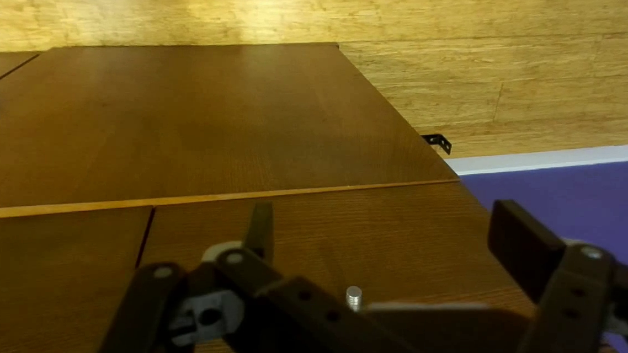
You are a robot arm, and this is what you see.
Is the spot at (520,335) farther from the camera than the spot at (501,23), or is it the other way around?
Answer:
the spot at (501,23)
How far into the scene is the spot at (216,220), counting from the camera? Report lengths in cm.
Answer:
approx. 41.3 cm
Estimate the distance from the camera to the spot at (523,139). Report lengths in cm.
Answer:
approx. 150.1 cm
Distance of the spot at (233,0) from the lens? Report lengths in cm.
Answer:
approx. 104.7 cm
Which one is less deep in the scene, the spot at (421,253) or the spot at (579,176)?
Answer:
the spot at (421,253)
